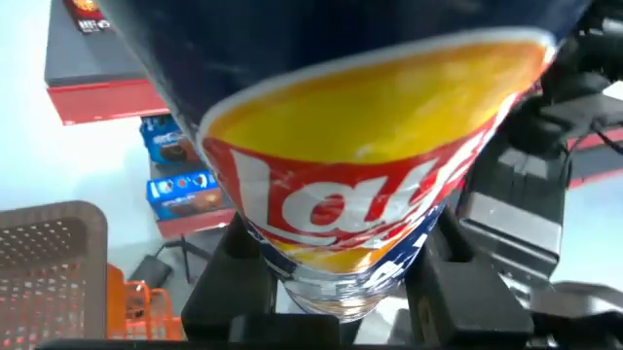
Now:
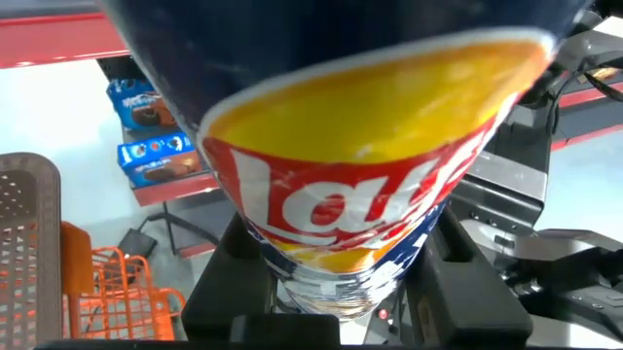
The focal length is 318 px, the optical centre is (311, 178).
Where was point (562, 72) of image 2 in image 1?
[573, 128]
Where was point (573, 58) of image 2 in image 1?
[584, 116]
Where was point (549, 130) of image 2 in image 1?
[560, 181]
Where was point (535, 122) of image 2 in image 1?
[549, 173]
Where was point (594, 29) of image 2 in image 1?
[602, 93]
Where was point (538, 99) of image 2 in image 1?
[551, 151]
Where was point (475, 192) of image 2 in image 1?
[489, 240]
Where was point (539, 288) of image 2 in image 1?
[556, 344]
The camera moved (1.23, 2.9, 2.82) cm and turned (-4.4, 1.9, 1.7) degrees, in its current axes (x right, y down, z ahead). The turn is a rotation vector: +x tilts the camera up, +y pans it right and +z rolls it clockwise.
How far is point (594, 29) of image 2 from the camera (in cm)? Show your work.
Same point in image 1: (602, 93)
Lens distortion: small
Corrected for the turn = (602, 93) rotated by (4.4, -1.9, -1.7) degrees = (587, 61)
Disparity in y = 61 - 29 = 32 px
Pixels from centre = 61 - 178 = -117 px
Depth = (focal length × move down - pixels from centre × move ahead) / disparity = (318 × 2.9 - (-117) × 2.82) / 32 = (922.2 - (-329.94)) / 32 = 1252.14 / 32 = 39.1 cm
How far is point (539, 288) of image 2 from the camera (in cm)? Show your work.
Same point in image 1: (556, 344)
Lens distortion: small
Corrected for the turn = (556, 344) rotated by (4.4, -1.9, -1.7) degrees = (536, 304)
Disparity in y = 304 - 288 = 16 px
Pixels from centre = 304 - 178 = 126 px
Depth = (focal length × move down - pixels from centre × move ahead) / disparity = (318 × 2.9 - 126 × 2.82) / 16 = (922.2 - 355.32) / 16 = 566.88 / 16 = 35.4 cm
